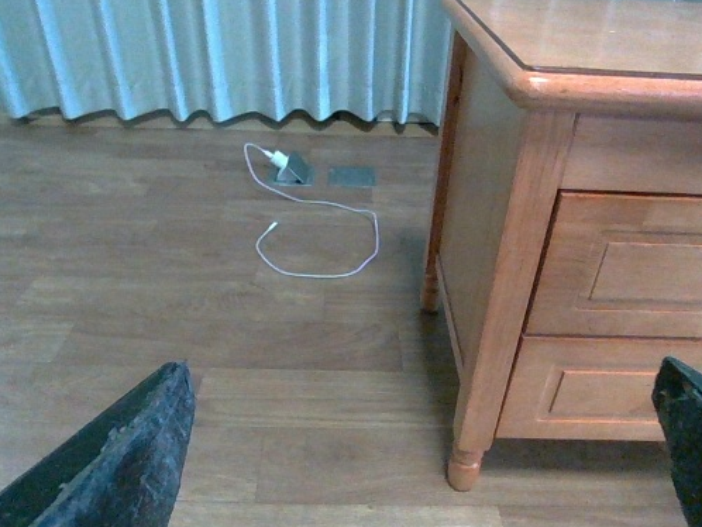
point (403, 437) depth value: 75.0cm
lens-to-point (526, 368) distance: 54.5cm
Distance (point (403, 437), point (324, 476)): 12.2cm
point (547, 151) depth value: 41.7cm
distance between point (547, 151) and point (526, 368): 22.8cm
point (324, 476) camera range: 69.5cm
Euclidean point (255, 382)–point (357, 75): 106.7cm
